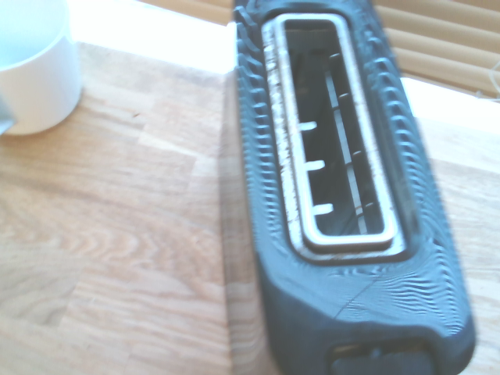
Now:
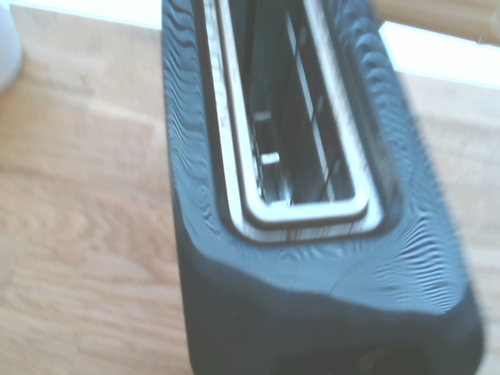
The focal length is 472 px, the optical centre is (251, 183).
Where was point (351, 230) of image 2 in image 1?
[380, 254]
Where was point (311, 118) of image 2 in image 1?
[346, 163]
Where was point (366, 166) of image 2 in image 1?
[393, 206]
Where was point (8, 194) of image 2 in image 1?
[70, 216]
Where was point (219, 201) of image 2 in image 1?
[282, 229]
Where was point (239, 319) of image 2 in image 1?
[301, 317]
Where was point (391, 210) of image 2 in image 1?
[411, 241]
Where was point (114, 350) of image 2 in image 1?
[161, 355]
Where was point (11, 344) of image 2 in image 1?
[72, 346]
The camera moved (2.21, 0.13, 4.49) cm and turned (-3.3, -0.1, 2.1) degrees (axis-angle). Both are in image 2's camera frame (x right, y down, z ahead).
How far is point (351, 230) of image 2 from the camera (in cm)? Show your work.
In image 1: (380, 254)
Lens distortion: small
With the camera's turn undone = (380, 254) rotated by (3.3, 0.1, -2.1) degrees = (382, 222)
Parallax in x = 382 - 351 = 31 px
Pixels from centre = 382 - 251 = 131 px
Depth = (focal length · move right - pixels from centre · move ahead) / parallax = (472 · 2.21 - 131 · 4.49) / 31 = (1043.12 - 588.19) / 31 = 454.93 / 31 = 14.7 cm
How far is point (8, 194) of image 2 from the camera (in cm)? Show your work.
In image 1: (70, 216)
Lens distortion: small
With the camera's turn undone = (70, 216) rotated by (3.3, 0.1, -2.1) degrees = (72, 195)
Parallax in x = 72 - 8 = 64 px
Pixels from centre = 72 - 251 = -179 px
Depth = (focal length · move right - pixels from centre · move ahead) / parallax = (472 · 2.21 - (-179) · 4.49) / 64 = (1043.12 - (-803.71)) / 64 = 1846.83 / 64 = 28.9 cm
